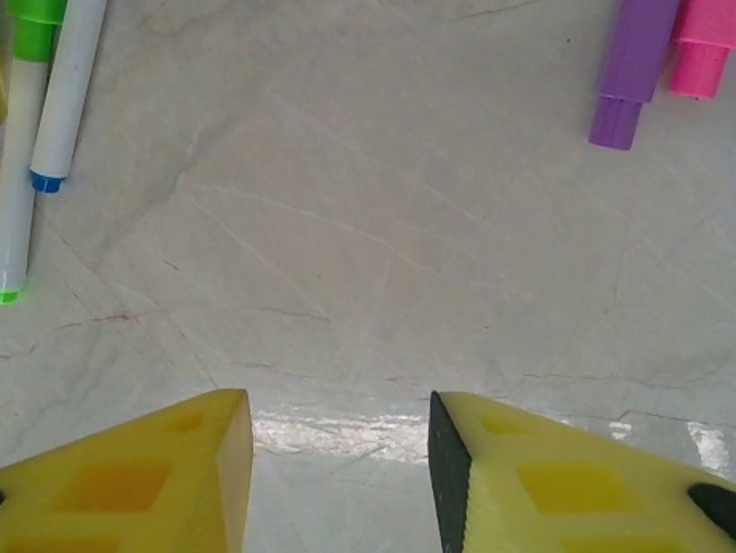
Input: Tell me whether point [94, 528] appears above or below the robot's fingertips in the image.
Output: below
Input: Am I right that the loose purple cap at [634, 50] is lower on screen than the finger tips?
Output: no
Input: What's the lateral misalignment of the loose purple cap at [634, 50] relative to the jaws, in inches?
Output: right: 2.4 in
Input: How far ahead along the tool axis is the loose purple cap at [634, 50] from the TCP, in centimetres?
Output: 6.1 cm
